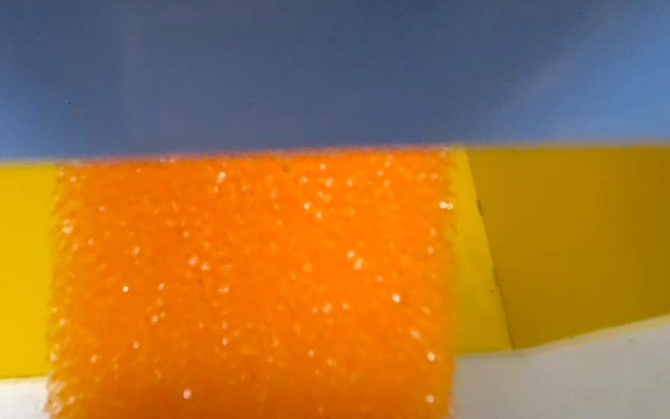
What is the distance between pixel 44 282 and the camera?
0.133m

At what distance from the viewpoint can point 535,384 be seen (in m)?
0.164

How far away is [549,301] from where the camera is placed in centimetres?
13.9

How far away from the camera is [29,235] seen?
5.35 inches

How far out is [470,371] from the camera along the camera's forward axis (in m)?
0.161

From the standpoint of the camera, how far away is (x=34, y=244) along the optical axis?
0.444ft

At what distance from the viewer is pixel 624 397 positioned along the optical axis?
168 millimetres

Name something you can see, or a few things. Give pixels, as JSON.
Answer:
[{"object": "orange sponge", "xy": [249, 317]}]

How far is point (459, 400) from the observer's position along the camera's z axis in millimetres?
158
